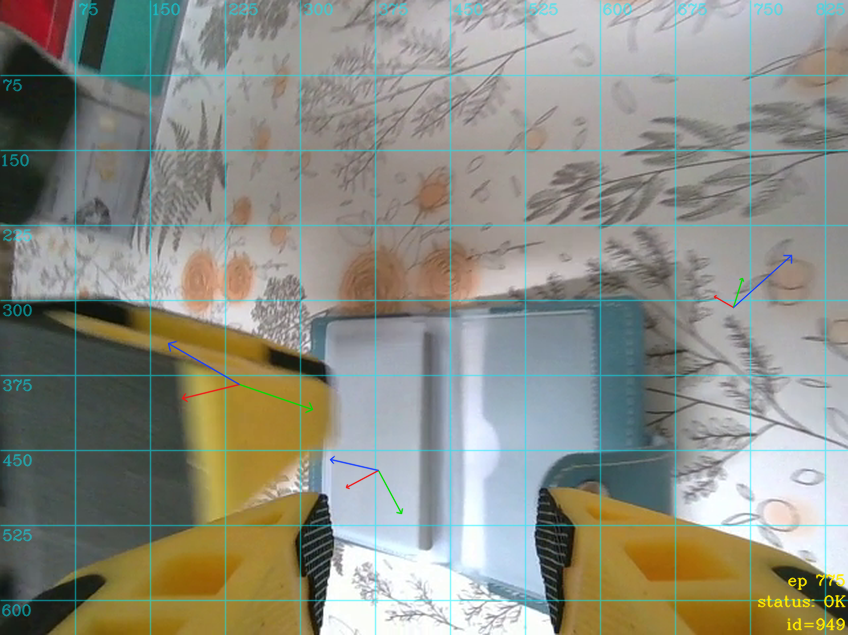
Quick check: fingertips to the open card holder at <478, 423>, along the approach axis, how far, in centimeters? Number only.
9.1

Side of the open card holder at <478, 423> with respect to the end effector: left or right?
right

